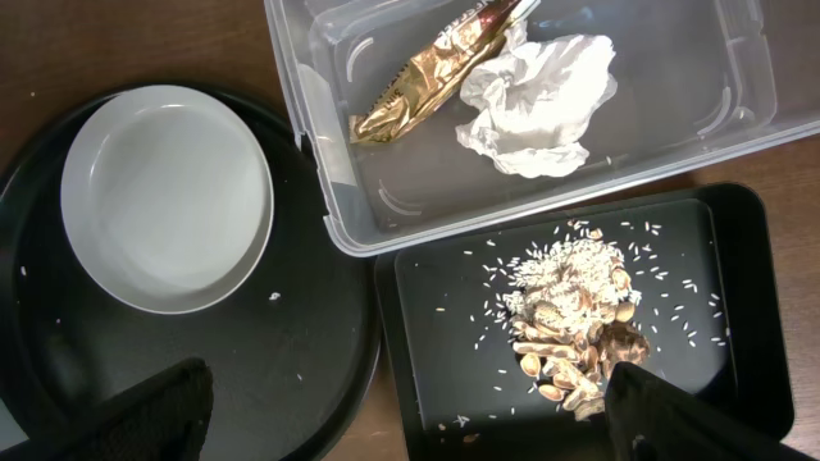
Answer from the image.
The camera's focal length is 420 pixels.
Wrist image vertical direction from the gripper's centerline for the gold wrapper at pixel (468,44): Up
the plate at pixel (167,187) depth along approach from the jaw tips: 26.6 cm
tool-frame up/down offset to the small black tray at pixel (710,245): Down 7.1 cm
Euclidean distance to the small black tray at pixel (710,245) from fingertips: 32.3 cm
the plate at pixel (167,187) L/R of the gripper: Left
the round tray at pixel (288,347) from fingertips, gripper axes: Left 10.1 cm, down 16.7 cm, forward 20.8 cm
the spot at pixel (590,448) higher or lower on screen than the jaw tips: Lower
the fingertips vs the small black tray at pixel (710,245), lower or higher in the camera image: Lower
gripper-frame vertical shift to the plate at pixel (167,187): Down 4.4 cm
